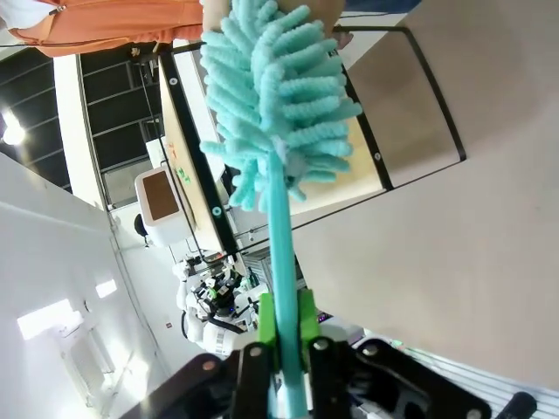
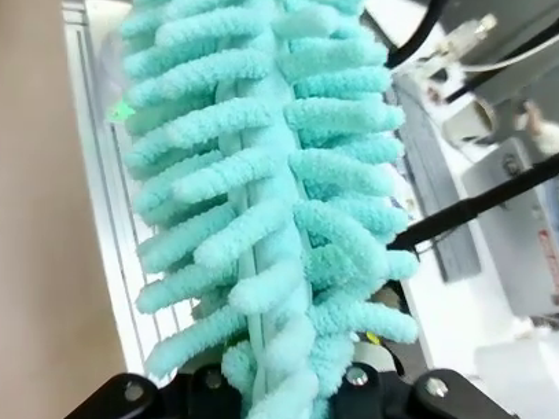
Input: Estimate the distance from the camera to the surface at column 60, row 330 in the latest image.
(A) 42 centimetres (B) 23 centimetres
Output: A
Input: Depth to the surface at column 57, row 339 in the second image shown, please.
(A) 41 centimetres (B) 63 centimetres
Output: A
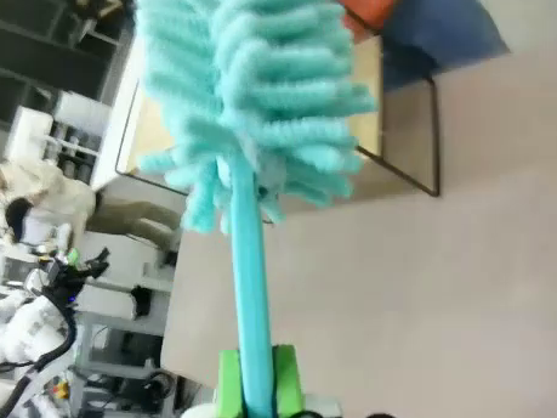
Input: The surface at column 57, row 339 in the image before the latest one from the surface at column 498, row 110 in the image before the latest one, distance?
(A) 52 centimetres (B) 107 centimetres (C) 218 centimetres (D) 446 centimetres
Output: C
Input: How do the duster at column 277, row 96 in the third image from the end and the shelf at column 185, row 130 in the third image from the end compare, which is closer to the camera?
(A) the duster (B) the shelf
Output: A
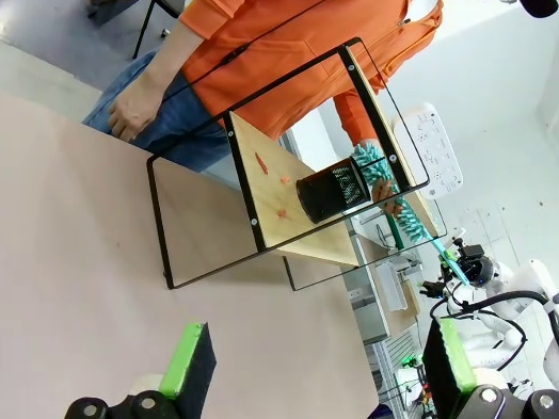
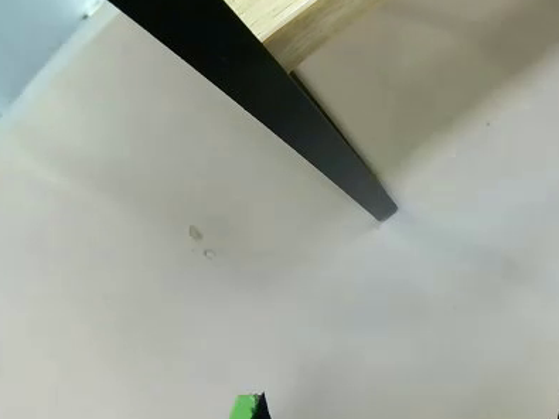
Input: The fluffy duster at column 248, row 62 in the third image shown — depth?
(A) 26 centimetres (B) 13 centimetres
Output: B
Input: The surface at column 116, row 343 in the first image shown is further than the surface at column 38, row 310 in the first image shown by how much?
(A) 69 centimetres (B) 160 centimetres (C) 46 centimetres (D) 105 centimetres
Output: B
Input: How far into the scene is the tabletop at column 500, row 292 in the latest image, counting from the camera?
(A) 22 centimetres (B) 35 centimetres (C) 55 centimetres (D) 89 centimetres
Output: A
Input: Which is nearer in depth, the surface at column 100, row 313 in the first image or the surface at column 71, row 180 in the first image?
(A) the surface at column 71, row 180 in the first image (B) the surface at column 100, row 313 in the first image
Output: B
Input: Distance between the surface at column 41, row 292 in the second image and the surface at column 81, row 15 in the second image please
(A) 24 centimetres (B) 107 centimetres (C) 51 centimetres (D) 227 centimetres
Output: C
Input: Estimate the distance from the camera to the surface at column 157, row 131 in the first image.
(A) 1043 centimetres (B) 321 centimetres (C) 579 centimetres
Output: C
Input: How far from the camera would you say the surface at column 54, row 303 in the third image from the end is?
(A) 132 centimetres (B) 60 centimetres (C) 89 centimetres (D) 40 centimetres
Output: C
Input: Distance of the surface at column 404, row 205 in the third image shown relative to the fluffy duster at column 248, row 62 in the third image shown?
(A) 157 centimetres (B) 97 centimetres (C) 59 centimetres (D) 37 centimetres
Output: C
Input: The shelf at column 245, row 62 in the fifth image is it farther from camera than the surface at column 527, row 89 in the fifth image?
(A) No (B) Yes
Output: A
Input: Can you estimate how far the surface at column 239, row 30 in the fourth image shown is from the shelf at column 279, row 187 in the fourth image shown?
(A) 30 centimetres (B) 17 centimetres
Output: A
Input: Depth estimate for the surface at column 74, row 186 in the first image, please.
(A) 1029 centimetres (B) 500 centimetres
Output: B
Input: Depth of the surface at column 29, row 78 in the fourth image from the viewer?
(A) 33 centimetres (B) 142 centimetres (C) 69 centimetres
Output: B
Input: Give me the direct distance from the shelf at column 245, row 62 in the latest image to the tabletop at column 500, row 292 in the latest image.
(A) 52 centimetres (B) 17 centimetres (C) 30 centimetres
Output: B
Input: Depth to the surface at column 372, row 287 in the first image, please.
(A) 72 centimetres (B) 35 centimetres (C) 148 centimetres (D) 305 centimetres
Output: A
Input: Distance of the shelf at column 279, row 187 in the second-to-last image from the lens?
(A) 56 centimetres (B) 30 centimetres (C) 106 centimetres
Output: A
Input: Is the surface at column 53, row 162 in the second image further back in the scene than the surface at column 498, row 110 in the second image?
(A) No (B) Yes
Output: A
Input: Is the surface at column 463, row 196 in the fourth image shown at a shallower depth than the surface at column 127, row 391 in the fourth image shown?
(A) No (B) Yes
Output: A
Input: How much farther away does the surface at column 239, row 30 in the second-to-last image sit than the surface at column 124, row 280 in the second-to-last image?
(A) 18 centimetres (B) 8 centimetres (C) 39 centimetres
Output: A
